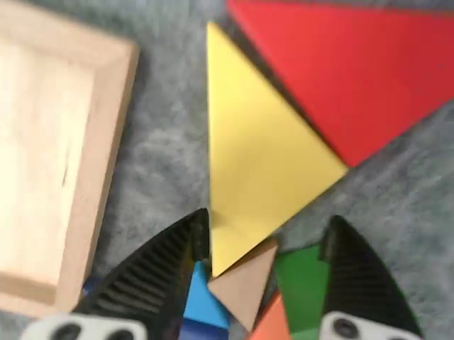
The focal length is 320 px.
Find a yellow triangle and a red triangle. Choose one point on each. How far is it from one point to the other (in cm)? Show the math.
Yellow triangle: pixel (272, 164), depth ≈ 11.0 cm
Red triangle: pixel (366, 71), depth ≈ 10.0 cm
Offset across the image ≈ 4.0 cm
Depth offset = 11.0 - 10.0 = 1.0 cm
Total distance = sqrt(offset across the image^2 + depth offset^2) = sqrt(4.0^2 + 1.0^2) = 4.1 cm
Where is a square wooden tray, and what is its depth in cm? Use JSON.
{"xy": [67, 72], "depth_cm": 10.7}
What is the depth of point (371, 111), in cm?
10.5
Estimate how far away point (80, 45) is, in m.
0.10
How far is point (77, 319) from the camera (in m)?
0.07
